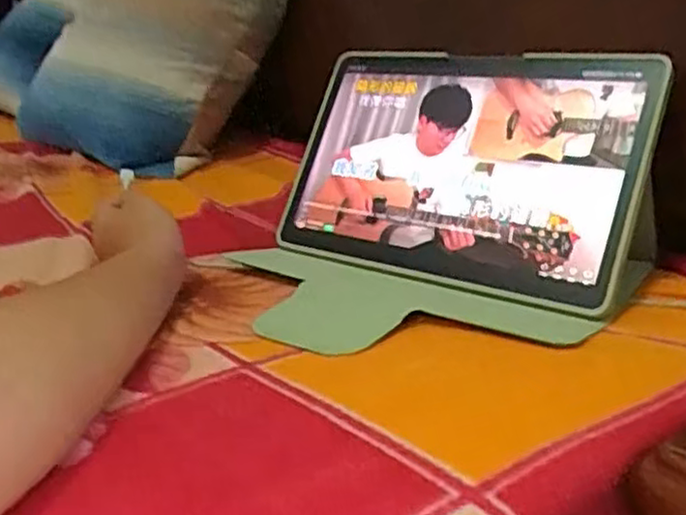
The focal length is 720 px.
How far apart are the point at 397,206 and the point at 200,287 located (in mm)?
174

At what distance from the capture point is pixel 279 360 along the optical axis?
43.1 cm

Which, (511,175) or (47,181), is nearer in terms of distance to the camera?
(511,175)

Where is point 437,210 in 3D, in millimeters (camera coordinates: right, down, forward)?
(76, -38, 578)

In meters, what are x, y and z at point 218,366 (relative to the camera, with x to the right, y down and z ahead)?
(-0.074, 0.065, 0.429)

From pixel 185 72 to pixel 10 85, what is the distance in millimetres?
494

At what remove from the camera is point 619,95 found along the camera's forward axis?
1.702ft

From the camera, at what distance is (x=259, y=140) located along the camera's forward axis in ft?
3.515

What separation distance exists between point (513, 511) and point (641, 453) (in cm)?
7.9

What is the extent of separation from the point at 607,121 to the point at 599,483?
0.291 m

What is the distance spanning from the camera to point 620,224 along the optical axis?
1.621 feet

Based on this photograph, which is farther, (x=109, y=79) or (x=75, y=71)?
(x=75, y=71)

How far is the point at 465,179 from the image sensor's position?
0.571 m

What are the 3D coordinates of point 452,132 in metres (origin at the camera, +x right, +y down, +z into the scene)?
(0.090, -0.104, 0.592)

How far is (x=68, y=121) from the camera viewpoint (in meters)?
1.083

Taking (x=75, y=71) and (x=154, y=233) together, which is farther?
(x=75, y=71)

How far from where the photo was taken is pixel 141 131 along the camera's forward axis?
0.992m

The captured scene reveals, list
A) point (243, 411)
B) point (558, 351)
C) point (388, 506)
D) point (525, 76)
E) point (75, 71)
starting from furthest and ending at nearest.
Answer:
point (75, 71)
point (525, 76)
point (558, 351)
point (243, 411)
point (388, 506)

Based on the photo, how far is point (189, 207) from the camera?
784mm

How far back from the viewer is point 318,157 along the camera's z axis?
2.220 ft

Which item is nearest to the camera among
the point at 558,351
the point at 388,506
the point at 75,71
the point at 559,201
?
the point at 388,506

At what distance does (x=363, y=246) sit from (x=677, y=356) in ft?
0.874

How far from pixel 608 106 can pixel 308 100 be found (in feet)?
2.367
